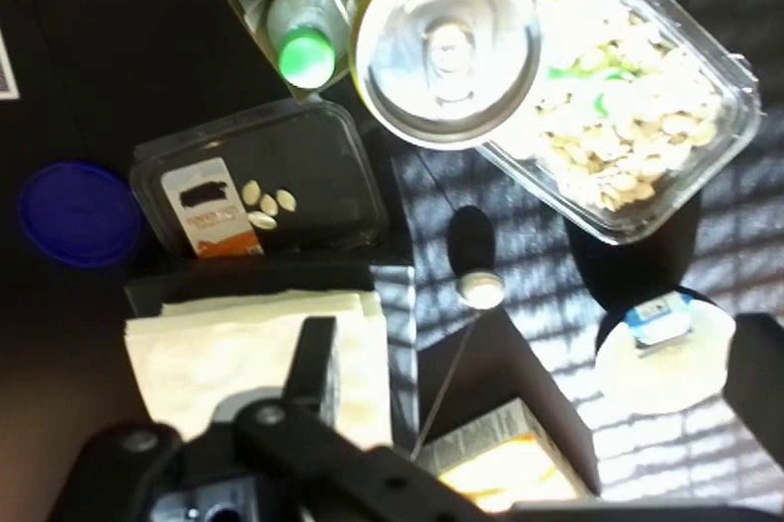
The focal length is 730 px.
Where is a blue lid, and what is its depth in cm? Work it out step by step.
Location: (77, 207)
Edges: (19, 215), (139, 215)
Apparent size = 139 − 19 = 120 px
Real size ≈ 9.1 cm
Distance = focal length × real size / apparent size = 730 × 9.1 / 120 = 55.4 cm
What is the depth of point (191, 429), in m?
0.545
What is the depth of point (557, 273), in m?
0.601
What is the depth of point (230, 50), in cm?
50.5
